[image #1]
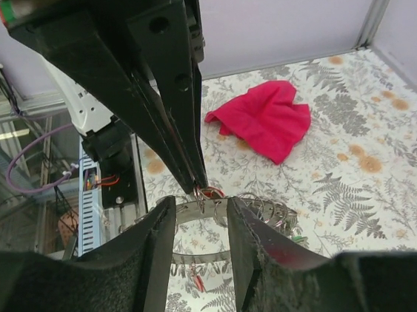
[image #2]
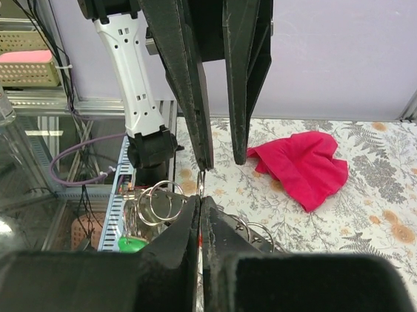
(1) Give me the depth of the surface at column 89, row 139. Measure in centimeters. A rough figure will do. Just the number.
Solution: 74
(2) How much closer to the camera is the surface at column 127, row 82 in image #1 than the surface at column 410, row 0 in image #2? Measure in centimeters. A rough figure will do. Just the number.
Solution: 57
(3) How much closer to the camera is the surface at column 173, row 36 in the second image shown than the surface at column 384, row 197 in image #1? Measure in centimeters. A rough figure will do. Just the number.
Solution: 43
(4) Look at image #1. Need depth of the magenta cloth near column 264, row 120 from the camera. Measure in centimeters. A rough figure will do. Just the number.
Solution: 64
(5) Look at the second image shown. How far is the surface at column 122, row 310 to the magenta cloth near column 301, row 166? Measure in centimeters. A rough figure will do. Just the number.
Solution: 66
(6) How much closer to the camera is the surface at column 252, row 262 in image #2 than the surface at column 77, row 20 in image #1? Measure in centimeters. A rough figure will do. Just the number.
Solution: 7
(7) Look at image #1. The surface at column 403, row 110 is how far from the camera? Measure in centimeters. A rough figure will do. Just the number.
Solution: 70
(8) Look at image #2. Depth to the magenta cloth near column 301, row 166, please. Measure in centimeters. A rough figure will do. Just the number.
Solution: 65
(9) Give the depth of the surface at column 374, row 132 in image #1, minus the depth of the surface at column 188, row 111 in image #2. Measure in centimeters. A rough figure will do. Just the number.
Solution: 52
